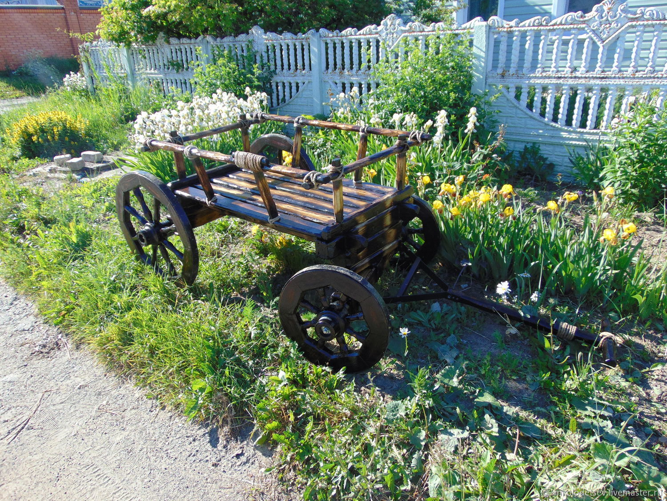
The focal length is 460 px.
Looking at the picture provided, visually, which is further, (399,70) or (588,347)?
(399,70)

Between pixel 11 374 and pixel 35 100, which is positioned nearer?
pixel 11 374

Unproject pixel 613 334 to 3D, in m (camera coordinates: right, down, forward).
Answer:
(1.49, 0.45, 2.44)

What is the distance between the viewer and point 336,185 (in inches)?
88.1

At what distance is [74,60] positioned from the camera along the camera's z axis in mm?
18406

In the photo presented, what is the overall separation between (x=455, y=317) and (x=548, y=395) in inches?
27.7

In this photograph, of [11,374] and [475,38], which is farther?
[475,38]

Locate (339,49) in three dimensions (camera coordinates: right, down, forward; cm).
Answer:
(9, -294, 672)

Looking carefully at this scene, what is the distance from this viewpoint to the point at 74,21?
19.4 metres

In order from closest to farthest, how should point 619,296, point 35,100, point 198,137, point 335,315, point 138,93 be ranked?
point 335,315, point 619,296, point 198,137, point 138,93, point 35,100

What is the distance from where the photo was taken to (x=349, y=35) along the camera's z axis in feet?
21.1

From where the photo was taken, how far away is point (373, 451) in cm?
197

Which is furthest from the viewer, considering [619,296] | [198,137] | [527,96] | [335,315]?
[527,96]

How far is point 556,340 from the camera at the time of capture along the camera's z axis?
249 centimetres

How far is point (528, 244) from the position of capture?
119 inches

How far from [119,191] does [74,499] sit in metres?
2.00

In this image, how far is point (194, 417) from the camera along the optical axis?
239 centimetres

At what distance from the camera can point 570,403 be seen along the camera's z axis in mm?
2125

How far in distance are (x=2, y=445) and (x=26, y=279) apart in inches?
66.7

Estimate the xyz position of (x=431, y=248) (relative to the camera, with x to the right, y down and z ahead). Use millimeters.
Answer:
(640, -12, 3016)

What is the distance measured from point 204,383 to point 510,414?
151cm

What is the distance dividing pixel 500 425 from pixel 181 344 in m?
1.76

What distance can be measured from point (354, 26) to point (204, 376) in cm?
835
